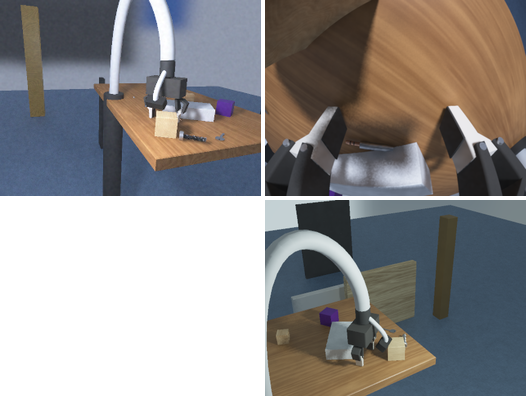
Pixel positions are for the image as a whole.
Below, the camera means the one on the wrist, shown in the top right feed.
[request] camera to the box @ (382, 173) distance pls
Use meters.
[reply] 0.083 m.
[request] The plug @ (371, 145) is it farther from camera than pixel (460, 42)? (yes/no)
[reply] Yes.
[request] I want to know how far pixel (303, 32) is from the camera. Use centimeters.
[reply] 3.0 cm.
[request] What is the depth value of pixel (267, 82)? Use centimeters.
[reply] 6.2 cm.
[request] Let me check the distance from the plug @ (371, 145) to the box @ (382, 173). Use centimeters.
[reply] 2.6 cm.
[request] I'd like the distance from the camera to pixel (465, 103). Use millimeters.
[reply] 75 mm.
